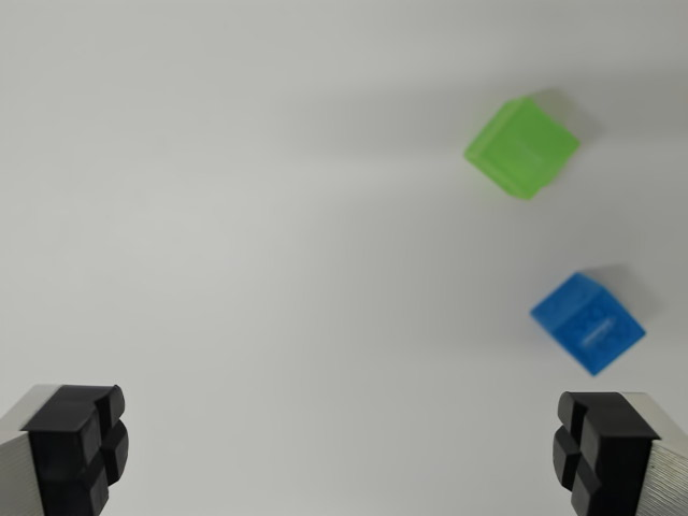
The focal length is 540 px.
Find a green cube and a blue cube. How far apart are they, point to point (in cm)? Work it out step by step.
Green cube: pixel (521, 149), depth ≈ 40.4 cm
Blue cube: pixel (582, 314), depth ≈ 42.8 cm
Offset across the image ≈ 13.6 cm
Depth offset = 42.8 - 40.4 = 2.4 cm
Straight-line distance = √(offset across the image² + depth offset²) = √(13.6² + 2.4²) = 13.8 cm
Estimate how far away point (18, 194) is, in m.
0.47
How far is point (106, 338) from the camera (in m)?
0.49
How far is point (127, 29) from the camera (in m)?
0.45
